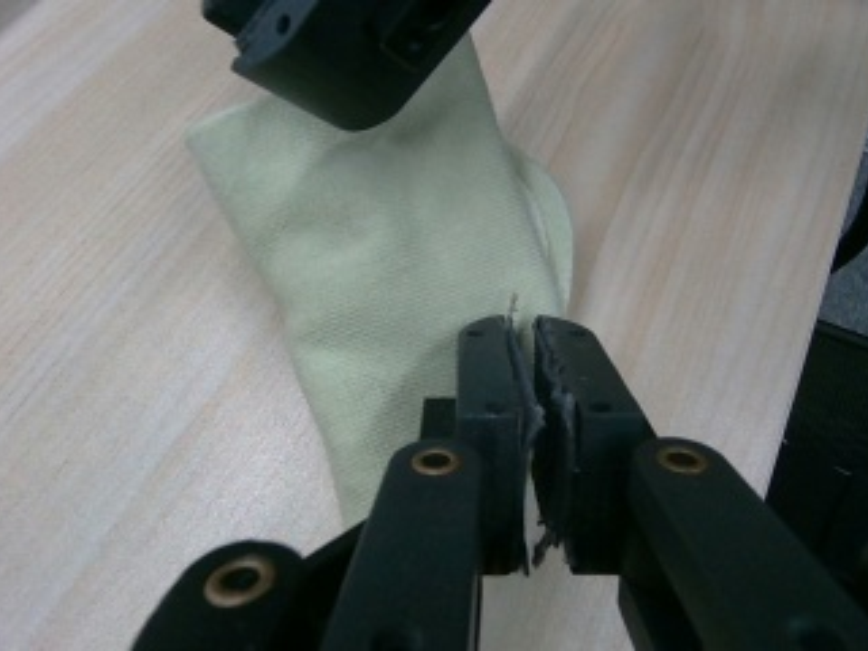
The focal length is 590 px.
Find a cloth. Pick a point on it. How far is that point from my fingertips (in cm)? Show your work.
Where the fingertips would meet: at (524, 365), depth ~ 11.4 cm
Cloth: at (400, 223), depth ~ 11.9 cm
Ahead = object depth - fingertip depth = 11.9 - 11.4 = 0.5 cm
Right of the fingertips ~ -2.5 cm
Down from the fingertips ~ -2.8 cm
Distance = sqrt(ahead**2 + right**2 + down**2) = sqrt(0.5**2 + (-2.5)**2 + (-2.8)**2) = 3.8 cm
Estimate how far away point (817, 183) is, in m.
0.149
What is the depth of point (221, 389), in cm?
12.3
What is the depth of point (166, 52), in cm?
15.7
